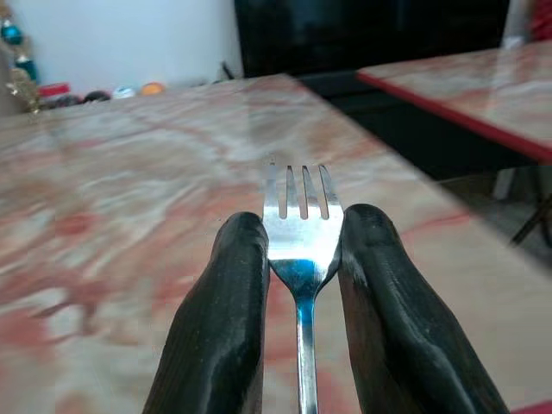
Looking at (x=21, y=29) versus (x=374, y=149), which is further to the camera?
(x=21, y=29)

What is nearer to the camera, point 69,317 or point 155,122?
point 69,317

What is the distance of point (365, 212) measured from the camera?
0.307ft

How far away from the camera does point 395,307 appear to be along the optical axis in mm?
63

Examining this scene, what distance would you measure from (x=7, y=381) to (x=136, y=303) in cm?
8.2

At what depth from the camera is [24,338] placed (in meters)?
0.24

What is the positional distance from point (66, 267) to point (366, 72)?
80.9 cm

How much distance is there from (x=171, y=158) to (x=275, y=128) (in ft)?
0.52

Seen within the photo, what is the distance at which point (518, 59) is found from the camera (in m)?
0.85

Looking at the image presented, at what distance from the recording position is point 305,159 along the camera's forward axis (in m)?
0.41

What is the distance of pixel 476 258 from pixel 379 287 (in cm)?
21.6

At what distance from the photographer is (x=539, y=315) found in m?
0.20

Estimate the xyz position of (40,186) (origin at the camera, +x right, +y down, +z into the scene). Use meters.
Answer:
(-0.316, -0.026, 0.458)

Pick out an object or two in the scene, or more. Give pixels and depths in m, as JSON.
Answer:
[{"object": "steel fork", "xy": [297, 218], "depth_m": 0.107}]

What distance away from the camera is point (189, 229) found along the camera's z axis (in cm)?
32.3

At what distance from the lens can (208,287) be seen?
6.8cm

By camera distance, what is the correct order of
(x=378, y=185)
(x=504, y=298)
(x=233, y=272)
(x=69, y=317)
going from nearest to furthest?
(x=233, y=272)
(x=504, y=298)
(x=69, y=317)
(x=378, y=185)

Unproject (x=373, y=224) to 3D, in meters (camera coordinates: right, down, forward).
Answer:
(0.023, 0.005, 0.087)
